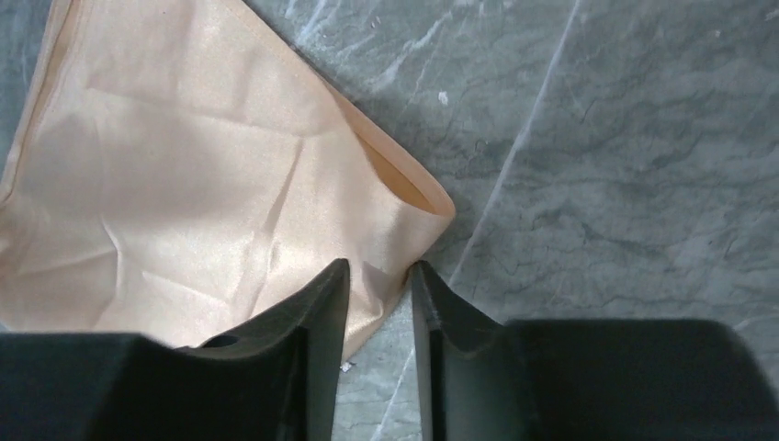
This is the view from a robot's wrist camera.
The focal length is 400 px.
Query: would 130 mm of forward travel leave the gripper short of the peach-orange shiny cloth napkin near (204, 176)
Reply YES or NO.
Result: NO
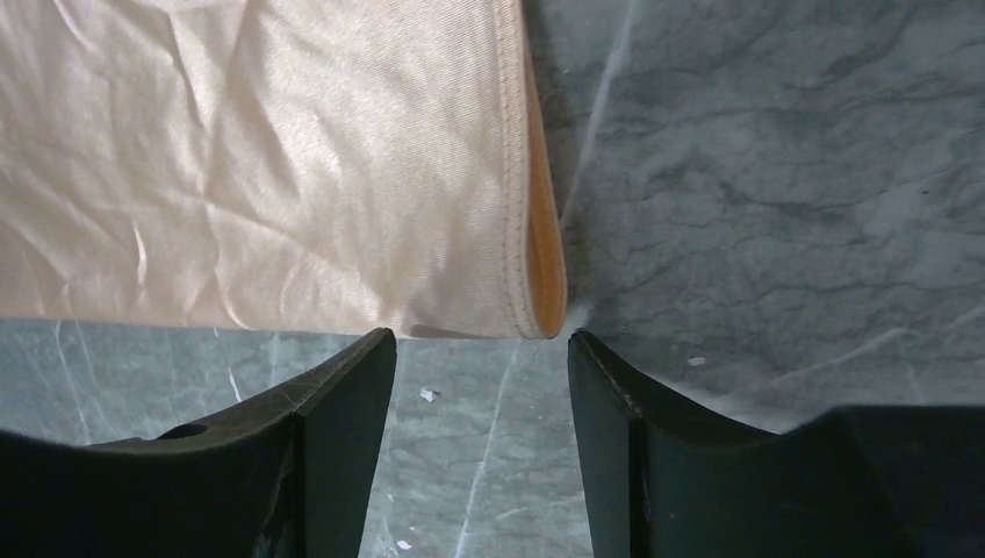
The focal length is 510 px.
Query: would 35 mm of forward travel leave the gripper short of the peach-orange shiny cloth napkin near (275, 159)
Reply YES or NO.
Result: YES
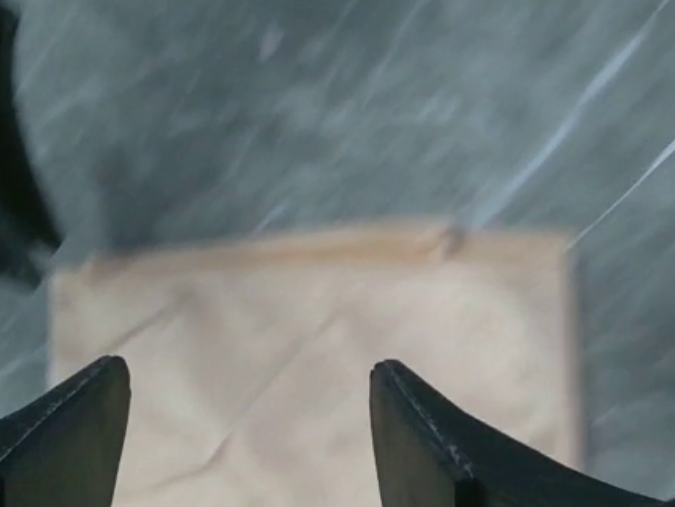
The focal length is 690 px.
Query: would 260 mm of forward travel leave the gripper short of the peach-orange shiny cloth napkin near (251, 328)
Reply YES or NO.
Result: NO
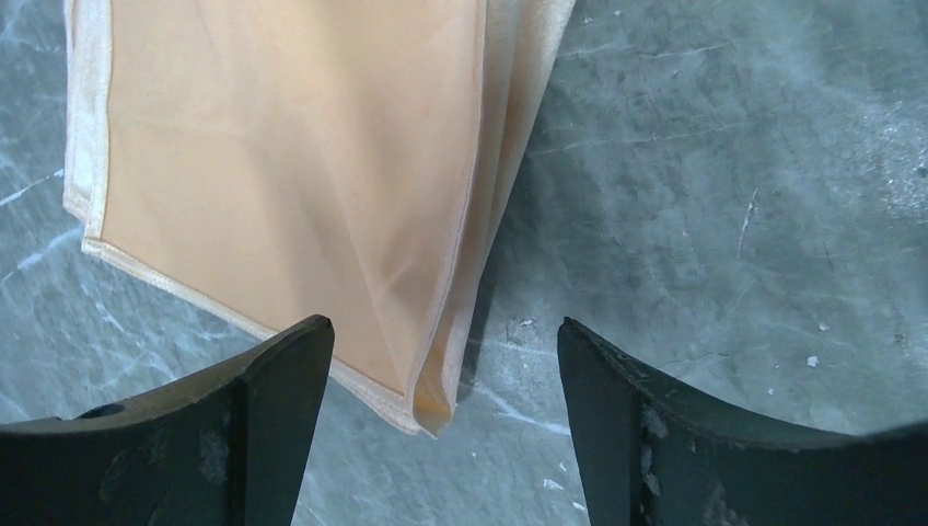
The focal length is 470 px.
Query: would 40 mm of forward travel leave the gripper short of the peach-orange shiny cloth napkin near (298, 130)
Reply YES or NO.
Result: YES
